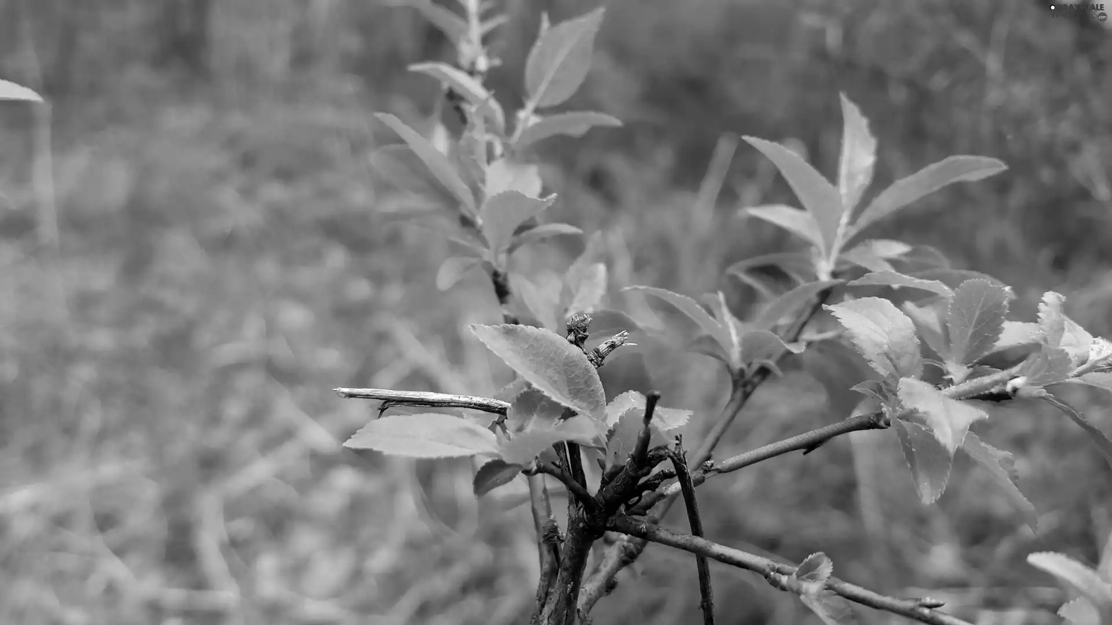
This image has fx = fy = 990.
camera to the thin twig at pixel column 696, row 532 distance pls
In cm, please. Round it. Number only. 21
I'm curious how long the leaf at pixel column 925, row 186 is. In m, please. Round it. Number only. 0.04
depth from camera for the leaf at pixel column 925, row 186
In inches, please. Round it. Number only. 10
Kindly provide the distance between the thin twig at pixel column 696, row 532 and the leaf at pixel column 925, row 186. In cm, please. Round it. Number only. 11
